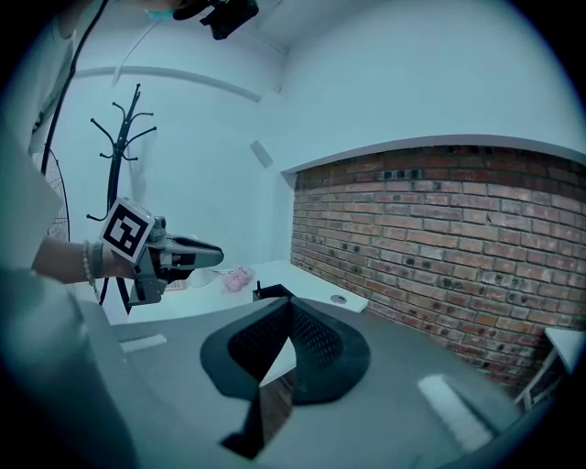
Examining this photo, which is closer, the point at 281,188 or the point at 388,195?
the point at 388,195

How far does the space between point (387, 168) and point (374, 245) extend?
39.8cm

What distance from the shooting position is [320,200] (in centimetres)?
92.5

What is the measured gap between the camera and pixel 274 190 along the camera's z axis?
3.307 feet

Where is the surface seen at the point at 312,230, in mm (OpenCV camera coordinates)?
(148, -3, 978)

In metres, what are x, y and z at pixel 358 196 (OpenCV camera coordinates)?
(0.370, -0.191, 0.715)

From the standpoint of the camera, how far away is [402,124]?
0.385 meters

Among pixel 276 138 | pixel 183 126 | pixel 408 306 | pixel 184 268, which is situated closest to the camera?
pixel 184 268

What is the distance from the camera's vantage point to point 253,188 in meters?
1.047

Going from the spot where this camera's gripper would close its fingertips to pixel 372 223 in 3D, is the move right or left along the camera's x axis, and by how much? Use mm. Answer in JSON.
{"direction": "right", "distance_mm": 424}

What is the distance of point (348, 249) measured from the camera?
767 mm

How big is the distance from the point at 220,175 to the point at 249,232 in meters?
0.481

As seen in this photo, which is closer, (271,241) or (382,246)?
(382,246)

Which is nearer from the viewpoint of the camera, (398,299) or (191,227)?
(398,299)

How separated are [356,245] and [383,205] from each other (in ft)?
0.832

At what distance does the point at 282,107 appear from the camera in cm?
98.7

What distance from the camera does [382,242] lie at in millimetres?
620

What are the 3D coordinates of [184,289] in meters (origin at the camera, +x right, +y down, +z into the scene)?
(-0.429, 0.233, 0.448)

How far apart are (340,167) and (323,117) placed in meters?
0.320

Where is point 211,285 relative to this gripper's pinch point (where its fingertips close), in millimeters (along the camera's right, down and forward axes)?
(-335, 178, 409)

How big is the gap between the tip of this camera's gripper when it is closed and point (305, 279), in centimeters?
58.4

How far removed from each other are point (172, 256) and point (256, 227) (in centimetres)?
95.4

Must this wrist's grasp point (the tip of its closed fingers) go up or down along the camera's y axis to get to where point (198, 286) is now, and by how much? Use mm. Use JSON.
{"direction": "down", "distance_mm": 176}

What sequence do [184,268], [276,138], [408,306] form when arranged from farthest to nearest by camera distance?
1. [276,138]
2. [408,306]
3. [184,268]

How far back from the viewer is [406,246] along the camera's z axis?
1.735 ft

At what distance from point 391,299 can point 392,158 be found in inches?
27.85

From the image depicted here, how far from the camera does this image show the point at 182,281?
45.3 centimetres
